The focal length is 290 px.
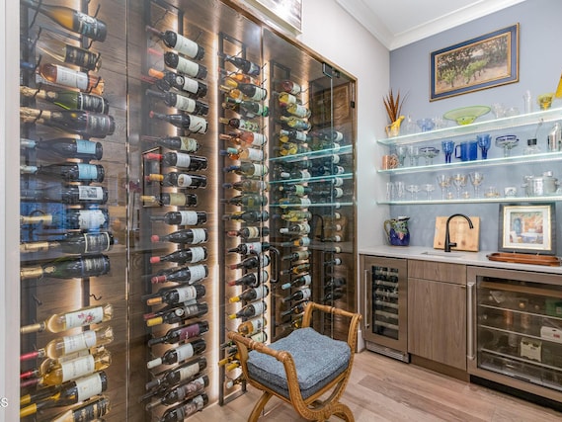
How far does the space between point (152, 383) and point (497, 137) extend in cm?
302

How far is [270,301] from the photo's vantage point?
2016mm

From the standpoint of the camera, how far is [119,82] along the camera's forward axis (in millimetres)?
1306

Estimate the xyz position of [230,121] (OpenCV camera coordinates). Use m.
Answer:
(-0.30, -0.53, 1.75)

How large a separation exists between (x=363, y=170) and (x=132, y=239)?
81.5 inches

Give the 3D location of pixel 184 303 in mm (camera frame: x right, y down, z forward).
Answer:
(-495, 477, 1534)

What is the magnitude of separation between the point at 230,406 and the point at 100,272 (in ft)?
3.78

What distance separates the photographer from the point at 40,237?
1.10 metres

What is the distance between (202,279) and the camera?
5.28 feet

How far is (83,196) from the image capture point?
1.18 meters

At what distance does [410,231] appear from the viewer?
9.78ft

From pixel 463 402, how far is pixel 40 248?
247 centimetres

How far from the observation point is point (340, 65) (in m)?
2.46

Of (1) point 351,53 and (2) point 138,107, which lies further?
(1) point 351,53

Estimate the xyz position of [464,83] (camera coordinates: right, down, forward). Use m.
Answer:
(1.71, -1.19, 2.68)

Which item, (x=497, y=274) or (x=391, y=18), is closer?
(x=497, y=274)

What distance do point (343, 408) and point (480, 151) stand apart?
2338mm

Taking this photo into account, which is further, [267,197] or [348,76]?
[348,76]

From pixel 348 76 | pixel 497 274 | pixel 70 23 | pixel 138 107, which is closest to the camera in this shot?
pixel 70 23

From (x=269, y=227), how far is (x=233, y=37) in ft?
3.91

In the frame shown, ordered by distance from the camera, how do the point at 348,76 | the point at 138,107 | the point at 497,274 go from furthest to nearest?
1. the point at 348,76
2. the point at 497,274
3. the point at 138,107

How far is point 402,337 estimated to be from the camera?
2387 millimetres

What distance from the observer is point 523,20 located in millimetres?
2359
